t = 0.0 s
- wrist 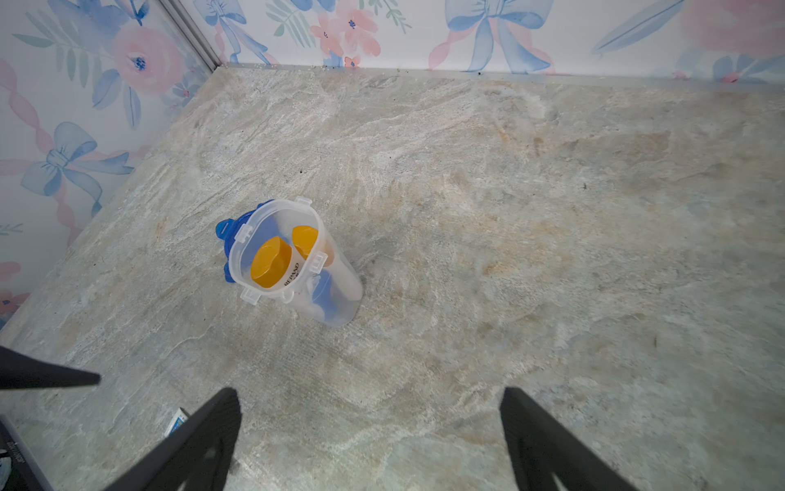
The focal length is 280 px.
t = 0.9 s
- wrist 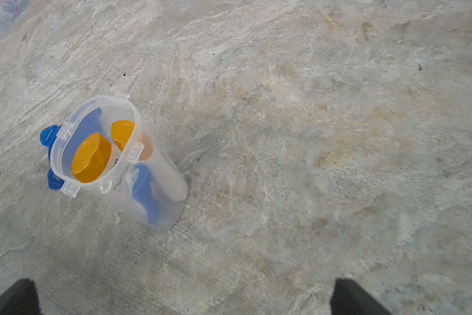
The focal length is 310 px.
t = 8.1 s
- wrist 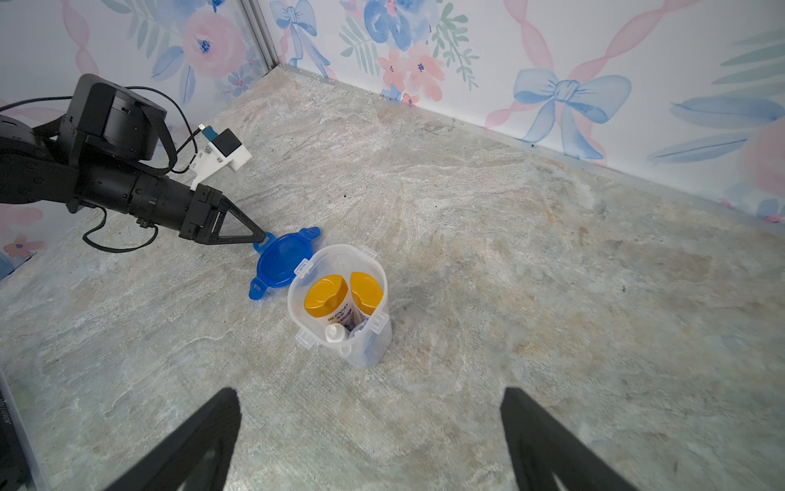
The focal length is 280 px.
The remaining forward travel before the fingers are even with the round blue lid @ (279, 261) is 28.9 centimeters.
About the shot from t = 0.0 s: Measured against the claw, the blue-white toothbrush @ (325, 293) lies left.
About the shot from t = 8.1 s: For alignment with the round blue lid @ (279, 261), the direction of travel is left.
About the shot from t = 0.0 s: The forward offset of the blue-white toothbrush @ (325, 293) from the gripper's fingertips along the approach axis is 13.6 centimeters.
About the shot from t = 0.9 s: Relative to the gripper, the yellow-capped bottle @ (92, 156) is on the left.
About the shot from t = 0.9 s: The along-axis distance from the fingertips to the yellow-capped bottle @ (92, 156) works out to 16.7 centimeters.
